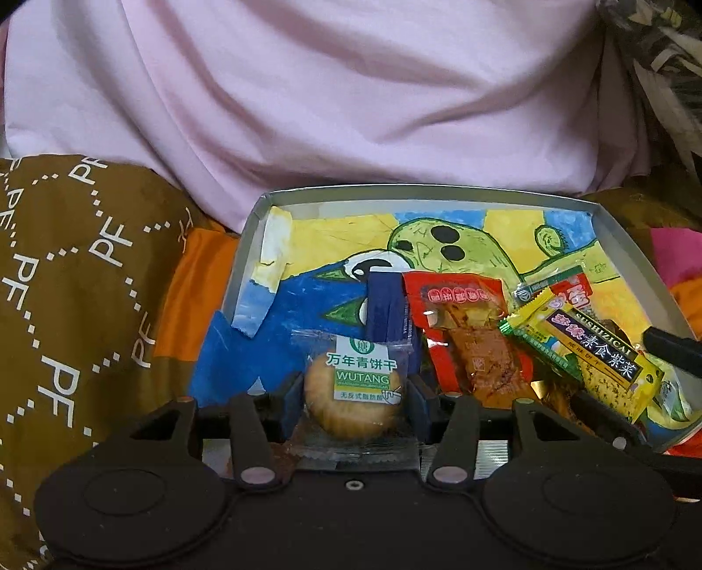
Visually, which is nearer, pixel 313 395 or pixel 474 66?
pixel 313 395

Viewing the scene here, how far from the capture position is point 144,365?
0.573ft

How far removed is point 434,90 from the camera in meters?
0.26

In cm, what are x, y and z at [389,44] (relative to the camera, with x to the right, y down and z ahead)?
(3.2, -23.7, 23.2)

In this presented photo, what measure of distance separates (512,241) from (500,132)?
0.13 m

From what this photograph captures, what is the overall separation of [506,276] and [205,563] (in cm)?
26.2

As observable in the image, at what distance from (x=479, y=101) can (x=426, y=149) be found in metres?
0.08

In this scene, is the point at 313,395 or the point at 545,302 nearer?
the point at 313,395

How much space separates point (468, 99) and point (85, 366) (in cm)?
37.3

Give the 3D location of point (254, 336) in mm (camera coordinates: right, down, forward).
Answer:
(-61, 20, 191)

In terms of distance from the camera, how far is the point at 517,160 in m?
0.30

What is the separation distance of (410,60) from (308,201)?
0.17 m

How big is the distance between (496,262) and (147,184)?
0.922 feet

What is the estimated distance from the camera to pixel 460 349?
16.9 centimetres

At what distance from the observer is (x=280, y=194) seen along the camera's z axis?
0.27 m

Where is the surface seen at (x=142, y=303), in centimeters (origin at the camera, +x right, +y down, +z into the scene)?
(-13.5, 0.1, 17.8)

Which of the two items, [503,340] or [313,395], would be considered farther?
[503,340]

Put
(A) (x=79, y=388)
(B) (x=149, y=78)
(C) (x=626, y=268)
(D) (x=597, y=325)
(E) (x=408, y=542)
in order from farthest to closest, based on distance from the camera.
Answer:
(C) (x=626, y=268)
(B) (x=149, y=78)
(D) (x=597, y=325)
(A) (x=79, y=388)
(E) (x=408, y=542)

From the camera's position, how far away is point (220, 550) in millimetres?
39

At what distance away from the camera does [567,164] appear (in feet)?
1.00

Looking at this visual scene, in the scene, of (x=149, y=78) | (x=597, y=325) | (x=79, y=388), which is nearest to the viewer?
(x=79, y=388)

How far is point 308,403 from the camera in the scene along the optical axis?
13.7cm

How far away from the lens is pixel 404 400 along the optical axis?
0.461 ft
